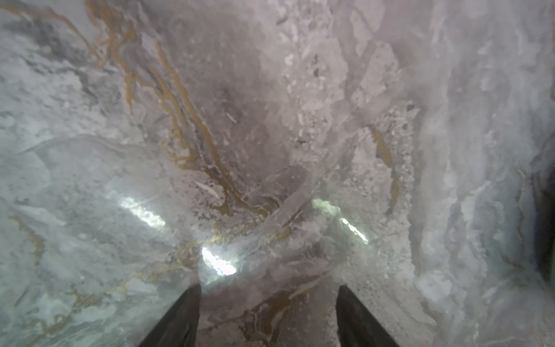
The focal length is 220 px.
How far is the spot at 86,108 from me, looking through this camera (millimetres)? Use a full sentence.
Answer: From where the picture was taken, the spot at 86,108 is about 67 millimetres away.
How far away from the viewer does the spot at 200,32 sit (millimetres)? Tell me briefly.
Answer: The spot at 200,32 sits 66 millimetres from the camera.
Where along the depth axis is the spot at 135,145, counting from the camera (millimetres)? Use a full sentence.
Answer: The estimated depth of the spot at 135,145 from the camera is 73 millimetres.
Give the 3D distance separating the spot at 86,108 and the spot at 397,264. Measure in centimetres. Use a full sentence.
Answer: The segment joining the spot at 86,108 and the spot at 397,264 has a length of 14 centimetres.
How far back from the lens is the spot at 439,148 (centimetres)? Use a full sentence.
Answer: The distance between the lens and the spot at 439,148 is 9 centimetres.
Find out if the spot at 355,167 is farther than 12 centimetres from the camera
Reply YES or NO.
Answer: NO.
